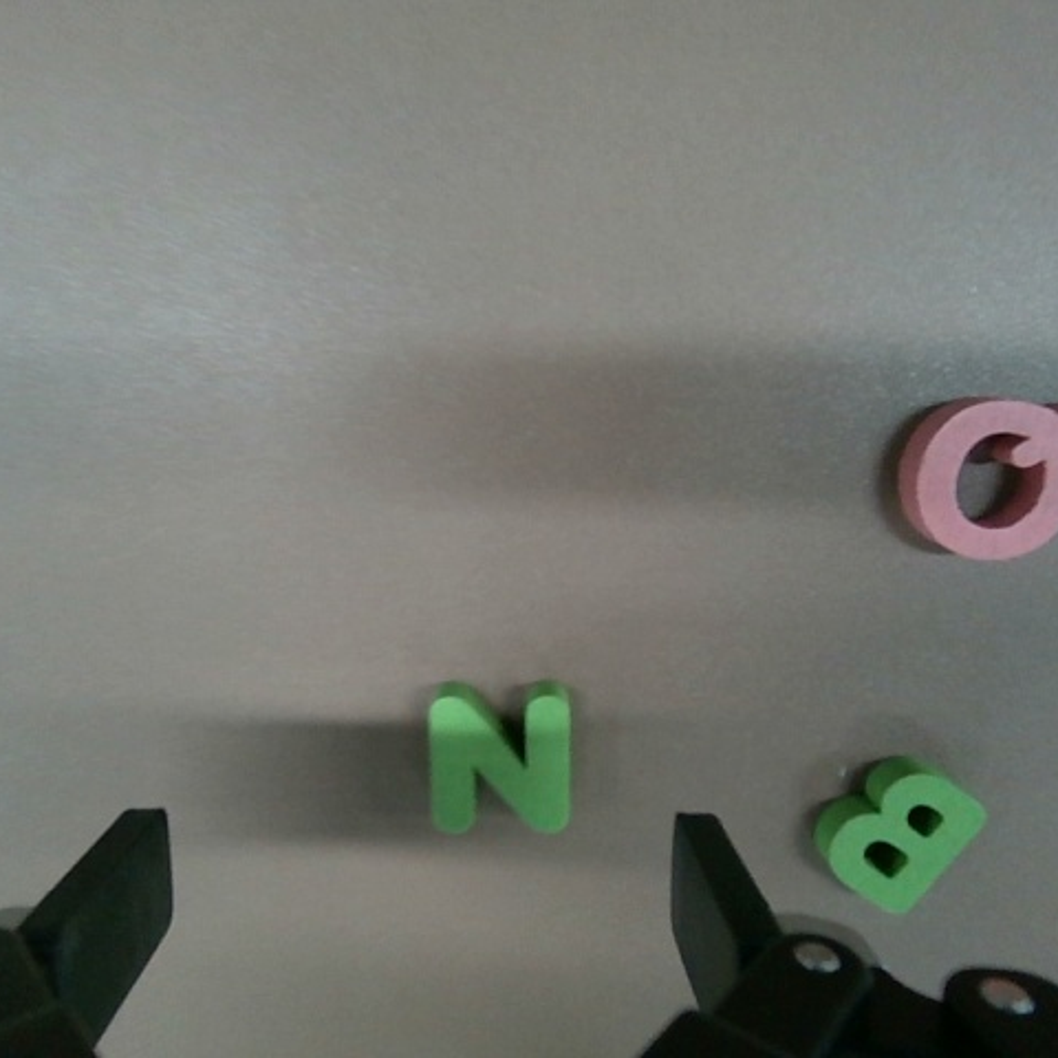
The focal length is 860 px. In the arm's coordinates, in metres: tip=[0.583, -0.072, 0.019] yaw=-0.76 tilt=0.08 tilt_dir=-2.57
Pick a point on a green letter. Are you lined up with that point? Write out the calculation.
Green letter: pixel (470, 748)
Going straight down, the gripper lands at: (428, 808)
Error right in the image ≈ 0.010 m
Error up in the image ≈ 0.015 m
Image right, in the arm's axes = (cos(yaw), sin(yaw)) = (cos(-0.76), sin(-0.76)) = (0.725, -0.689)
Image up, in the arm's axes = (-sin(yaw), cos(yaw)) = (0.689, 0.725)
Move = error right × image right + error up × image up = 0.010 × (0.725, -0.689) + 0.015 × (0.689, 0.725) = (0.018, 0.004) m
Goal = tip + move = (0.583, -0.072) + (0.018, 0.004) = (0.601, -0.068) m
Distance to move = √(0.018² + 0.004²) = 0.018 m
Lined up (within 0.02 m)? 0.018 < 0.02, so yes
